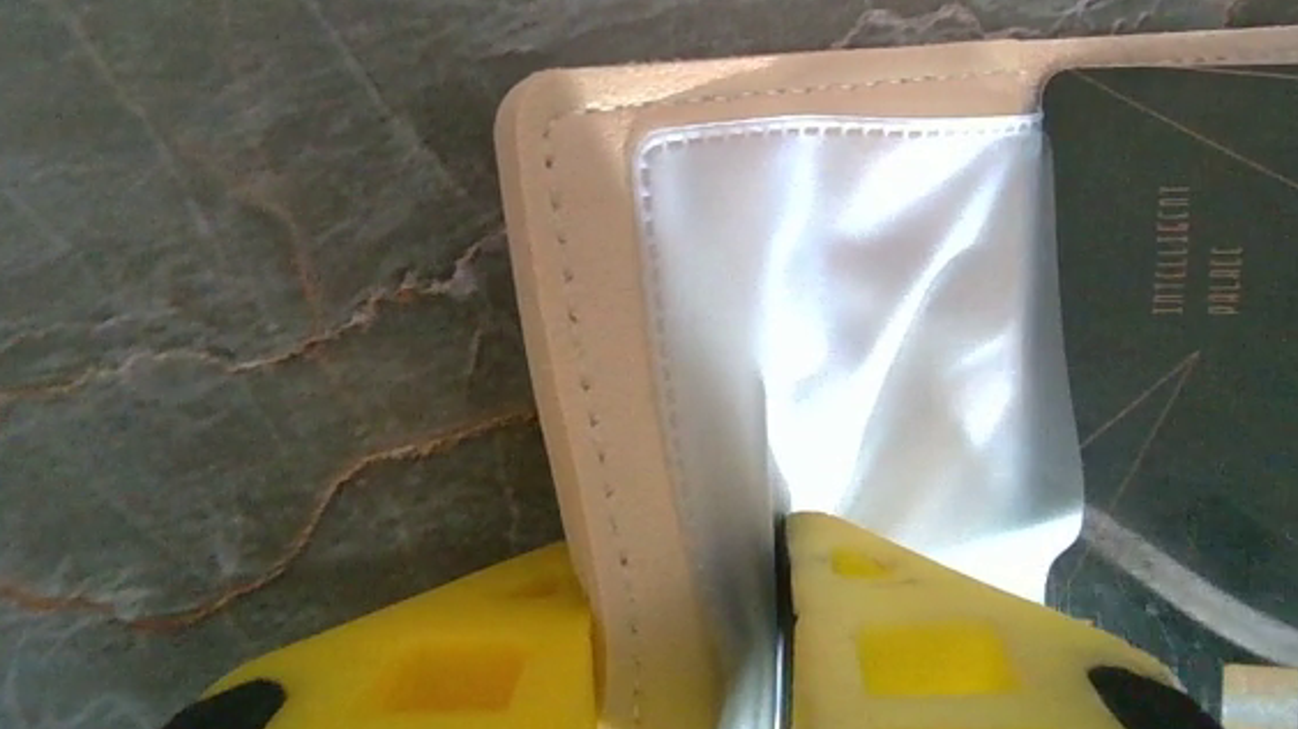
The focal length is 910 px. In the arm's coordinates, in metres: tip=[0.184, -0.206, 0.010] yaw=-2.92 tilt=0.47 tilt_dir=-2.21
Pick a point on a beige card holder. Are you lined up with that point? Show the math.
Beige card holder: at (572, 128)
Spot straight below the gripper: (708, 571)
Offset right in the image ≈ -0.013 m
Offset up in the image ≈ 0.046 m
Image right, in the arm's axes = (cos(yaw), sin(yaw)) = (cos(-2.92), sin(-2.92)) = (-0.976, -0.220)
Image up, in the arm's axes = (-sin(yaw), cos(yaw)) = (0.220, -0.976)
Move = offset right × image right + offset up × image up = -0.013 × (-0.976, -0.220) + 0.046 × (0.220, -0.976) = (0.023, -0.042) m
New position = tip + move = (0.184, -0.206) + (0.023, -0.042) = (0.207, -0.248) m
Distance to move = √(0.023² + (-0.042)²) = 0.048 m
Lined up (within 0.02 m)? 0.048 ≥ 0.02, so no
